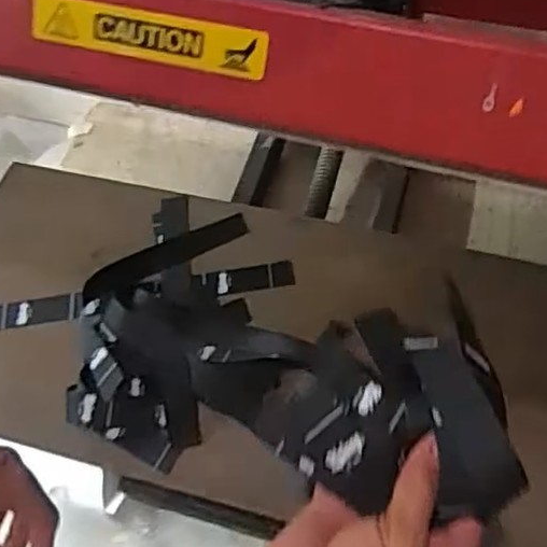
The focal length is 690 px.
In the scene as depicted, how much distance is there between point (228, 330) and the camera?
25.04 inches

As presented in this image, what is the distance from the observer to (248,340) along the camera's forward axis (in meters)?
0.630

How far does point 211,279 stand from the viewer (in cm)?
66.8

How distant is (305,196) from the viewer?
2.645 ft

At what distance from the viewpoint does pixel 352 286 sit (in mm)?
644

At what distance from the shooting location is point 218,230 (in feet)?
2.269

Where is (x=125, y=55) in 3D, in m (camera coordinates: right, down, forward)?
(-0.065, -0.098, 0.300)

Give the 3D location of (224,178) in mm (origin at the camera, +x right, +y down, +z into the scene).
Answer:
(-61, -129, 893)

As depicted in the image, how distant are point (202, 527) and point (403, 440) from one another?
77.2 centimetres

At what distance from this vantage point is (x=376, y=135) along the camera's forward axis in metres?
0.281

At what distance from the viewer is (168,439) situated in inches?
23.73

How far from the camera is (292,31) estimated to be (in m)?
0.276

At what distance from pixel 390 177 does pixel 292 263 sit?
0.236m

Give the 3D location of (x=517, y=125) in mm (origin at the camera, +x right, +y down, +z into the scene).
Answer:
(98, -60, 265)

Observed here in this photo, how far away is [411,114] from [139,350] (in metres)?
0.407
